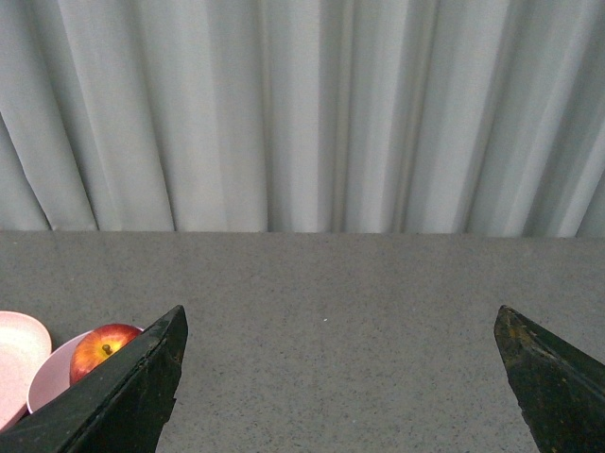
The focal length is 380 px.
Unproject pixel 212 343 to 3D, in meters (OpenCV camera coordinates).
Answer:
(-0.112, 0.140, 0.466)

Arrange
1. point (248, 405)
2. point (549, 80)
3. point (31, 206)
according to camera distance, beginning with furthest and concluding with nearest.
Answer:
point (31, 206) > point (549, 80) > point (248, 405)

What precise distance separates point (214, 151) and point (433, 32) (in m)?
0.385

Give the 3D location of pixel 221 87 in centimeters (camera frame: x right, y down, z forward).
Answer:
(-12.1, -21.4, 55.7)

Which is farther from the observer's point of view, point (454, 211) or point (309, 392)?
point (454, 211)

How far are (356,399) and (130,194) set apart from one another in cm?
49.6

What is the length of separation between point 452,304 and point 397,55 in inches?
14.65

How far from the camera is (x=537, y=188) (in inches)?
26.31

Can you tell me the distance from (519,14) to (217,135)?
0.482 metres

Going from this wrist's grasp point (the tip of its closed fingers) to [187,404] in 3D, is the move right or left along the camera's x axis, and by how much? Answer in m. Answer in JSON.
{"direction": "left", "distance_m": 0.129}

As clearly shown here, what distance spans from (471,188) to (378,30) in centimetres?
32.1

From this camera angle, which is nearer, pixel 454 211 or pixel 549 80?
pixel 549 80

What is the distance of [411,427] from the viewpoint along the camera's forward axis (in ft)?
1.227

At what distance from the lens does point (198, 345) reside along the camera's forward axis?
1.519 feet

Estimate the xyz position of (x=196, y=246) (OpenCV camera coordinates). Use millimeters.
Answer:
(-185, 27, 652)

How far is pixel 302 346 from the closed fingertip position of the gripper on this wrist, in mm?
381

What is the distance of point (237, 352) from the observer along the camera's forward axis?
454mm

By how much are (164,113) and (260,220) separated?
24.2 centimetres

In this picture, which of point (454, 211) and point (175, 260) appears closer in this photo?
point (175, 260)

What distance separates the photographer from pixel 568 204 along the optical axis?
676 mm

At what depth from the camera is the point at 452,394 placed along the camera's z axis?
0.407m

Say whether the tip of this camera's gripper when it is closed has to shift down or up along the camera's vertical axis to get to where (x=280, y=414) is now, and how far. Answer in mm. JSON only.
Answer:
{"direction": "down", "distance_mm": 167}

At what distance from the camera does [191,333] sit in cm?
48.0

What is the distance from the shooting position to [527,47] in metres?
0.571

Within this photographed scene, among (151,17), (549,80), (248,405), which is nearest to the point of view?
(248,405)

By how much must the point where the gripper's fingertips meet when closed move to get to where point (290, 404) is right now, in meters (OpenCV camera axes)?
(-0.021, 0.161, 0.295)

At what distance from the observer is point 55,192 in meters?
0.640
